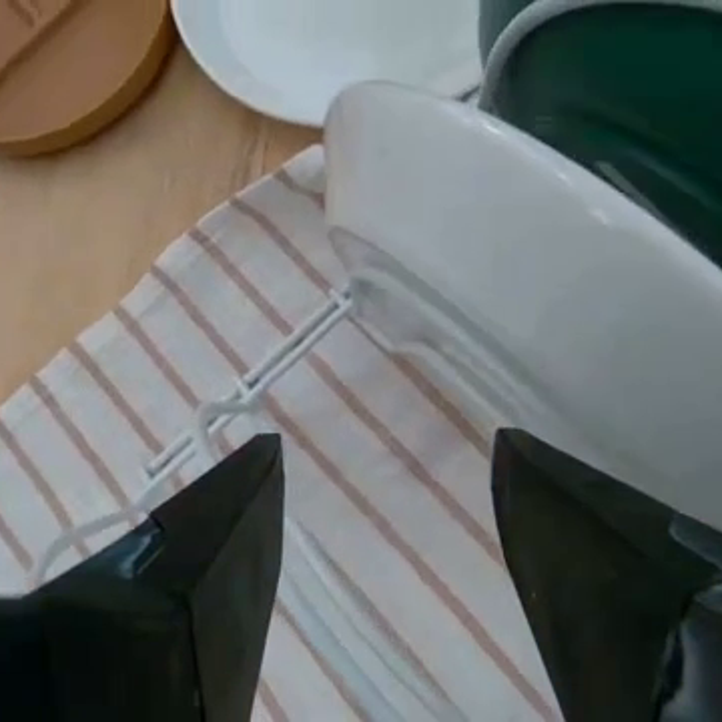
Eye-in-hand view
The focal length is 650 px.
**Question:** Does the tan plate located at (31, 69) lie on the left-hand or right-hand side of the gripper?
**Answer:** Left.

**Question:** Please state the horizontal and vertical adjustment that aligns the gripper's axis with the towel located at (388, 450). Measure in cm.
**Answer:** You'd move 1.7 centimeters right and 10.2 centimeters down.

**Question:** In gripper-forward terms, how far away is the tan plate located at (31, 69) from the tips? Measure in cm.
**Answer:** That'd be 35.7 centimeters.

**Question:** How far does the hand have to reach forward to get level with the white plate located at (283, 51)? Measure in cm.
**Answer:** Around 33.1 centimeters forward.

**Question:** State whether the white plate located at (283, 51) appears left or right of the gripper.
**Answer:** Left, as far as I can tell.

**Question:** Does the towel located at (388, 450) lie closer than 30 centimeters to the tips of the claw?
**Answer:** Yes.

